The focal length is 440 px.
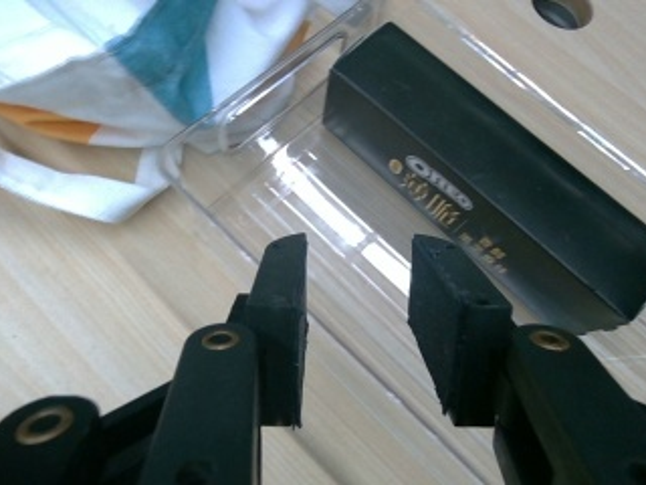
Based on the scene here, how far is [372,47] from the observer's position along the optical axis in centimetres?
22.7

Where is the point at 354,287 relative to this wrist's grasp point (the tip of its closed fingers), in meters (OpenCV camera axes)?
(0.009, 0.019, 0.135)

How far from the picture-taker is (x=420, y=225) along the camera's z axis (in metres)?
0.264

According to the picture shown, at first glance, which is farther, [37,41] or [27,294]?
[37,41]

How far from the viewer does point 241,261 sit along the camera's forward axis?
24.6 cm

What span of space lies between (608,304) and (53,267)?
27.5cm

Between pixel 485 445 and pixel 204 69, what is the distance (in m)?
0.235

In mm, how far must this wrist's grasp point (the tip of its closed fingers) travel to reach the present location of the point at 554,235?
133

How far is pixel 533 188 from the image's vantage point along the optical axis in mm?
209

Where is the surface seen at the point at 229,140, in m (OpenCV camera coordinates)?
(-0.055, -0.059, 0.256)

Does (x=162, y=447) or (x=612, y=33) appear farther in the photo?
(x=612, y=33)

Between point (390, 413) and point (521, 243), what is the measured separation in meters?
0.108

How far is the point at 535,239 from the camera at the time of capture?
20.1 centimetres

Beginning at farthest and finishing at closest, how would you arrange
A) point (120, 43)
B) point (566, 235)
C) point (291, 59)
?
point (291, 59) → point (566, 235) → point (120, 43)

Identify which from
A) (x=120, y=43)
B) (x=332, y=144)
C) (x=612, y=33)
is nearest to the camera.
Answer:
(x=120, y=43)

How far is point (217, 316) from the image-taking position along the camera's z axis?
235 millimetres

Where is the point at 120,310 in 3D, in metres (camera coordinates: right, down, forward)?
(-0.107, 0.036, 0.231)

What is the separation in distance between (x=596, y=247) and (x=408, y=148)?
0.324 ft

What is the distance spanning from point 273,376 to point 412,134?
16.6 centimetres

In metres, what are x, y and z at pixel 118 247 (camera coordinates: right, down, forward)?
(-0.113, 0.003, 0.242)

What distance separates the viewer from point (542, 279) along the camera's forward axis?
0.216m

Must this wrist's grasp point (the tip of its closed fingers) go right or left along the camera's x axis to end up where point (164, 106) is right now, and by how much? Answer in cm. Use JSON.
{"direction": "left", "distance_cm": 7.9}

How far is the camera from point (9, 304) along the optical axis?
227 millimetres

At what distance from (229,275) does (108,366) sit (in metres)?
0.076

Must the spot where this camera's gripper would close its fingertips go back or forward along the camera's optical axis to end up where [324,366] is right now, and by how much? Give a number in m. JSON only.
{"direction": "forward", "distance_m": 0.119}

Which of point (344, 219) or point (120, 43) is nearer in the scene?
point (120, 43)

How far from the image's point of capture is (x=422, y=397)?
23.1 centimetres
